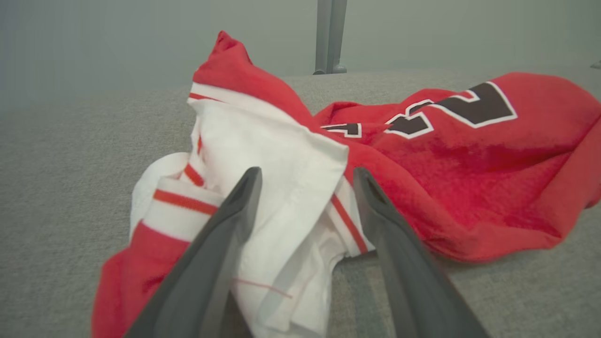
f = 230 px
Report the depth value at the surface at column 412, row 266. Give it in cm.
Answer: 6.2 centimeters
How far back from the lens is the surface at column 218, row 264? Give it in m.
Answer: 0.066 meters
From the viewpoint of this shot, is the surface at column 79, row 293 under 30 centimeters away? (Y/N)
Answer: Y
